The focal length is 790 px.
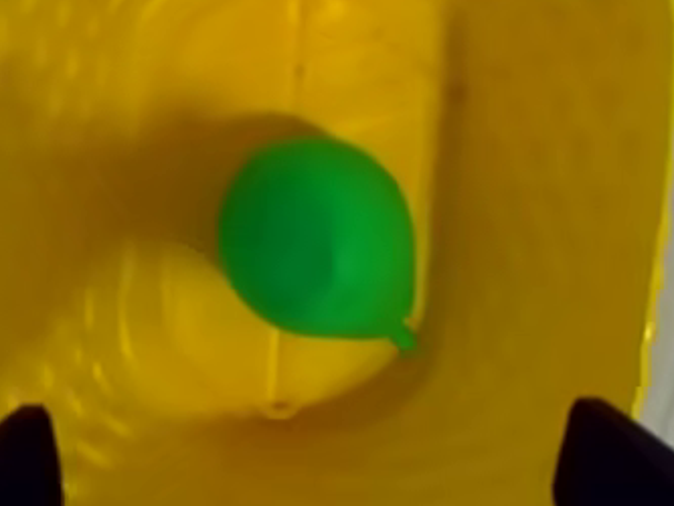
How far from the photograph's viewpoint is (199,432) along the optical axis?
0.29 metres

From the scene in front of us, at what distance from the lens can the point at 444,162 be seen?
0.983 feet

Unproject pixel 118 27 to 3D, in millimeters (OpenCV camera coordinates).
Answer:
(-76, -80, 260)

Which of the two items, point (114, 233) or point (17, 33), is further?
point (114, 233)

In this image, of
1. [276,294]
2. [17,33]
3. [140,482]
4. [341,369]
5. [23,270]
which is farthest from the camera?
[341,369]

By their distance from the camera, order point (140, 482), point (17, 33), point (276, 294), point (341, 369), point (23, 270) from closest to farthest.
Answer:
point (17, 33), point (23, 270), point (140, 482), point (276, 294), point (341, 369)

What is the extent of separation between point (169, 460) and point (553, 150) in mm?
169

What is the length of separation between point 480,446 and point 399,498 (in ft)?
0.11

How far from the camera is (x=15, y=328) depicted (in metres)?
0.21

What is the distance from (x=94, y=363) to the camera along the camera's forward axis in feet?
0.87

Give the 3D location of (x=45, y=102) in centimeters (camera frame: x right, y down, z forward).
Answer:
(-8.5, -4.5, 21.7)

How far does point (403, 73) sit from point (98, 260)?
0.436ft

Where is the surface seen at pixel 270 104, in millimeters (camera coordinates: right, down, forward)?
(-25, -55, 287)

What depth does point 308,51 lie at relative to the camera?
0.28 m

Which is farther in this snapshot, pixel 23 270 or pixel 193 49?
pixel 193 49

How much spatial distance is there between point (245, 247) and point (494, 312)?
0.09 m

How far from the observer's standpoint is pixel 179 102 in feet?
0.92

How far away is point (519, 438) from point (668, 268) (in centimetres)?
13.4

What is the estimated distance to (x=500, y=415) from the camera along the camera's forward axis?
0.27 m

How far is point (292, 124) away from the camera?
0.952 ft

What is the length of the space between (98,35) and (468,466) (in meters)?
0.19

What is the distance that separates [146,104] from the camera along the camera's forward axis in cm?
27.8

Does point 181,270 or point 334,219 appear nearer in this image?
point 334,219
